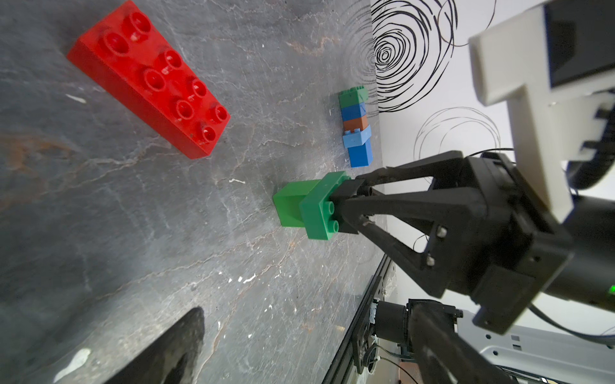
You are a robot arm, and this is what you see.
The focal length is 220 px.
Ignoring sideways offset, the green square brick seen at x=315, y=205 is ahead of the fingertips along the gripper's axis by 0.08 m.
